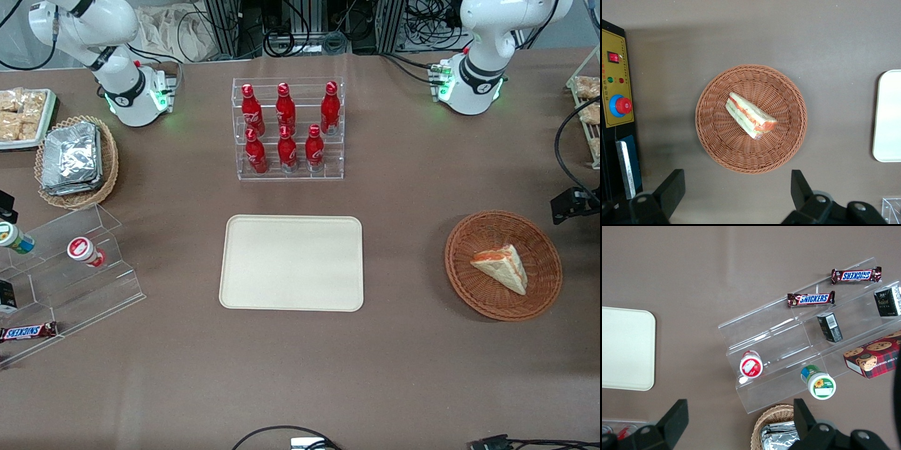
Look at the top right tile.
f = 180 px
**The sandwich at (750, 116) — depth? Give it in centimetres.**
The camera is 42.0cm from the sandwich at (750, 116).

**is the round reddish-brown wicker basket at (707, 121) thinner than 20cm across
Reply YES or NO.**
NO.

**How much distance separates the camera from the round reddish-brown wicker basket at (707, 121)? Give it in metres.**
Around 0.507m.

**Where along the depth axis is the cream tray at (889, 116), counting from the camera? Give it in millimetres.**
About 512mm.

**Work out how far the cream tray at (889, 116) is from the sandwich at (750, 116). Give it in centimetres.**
It's about 40.3cm.

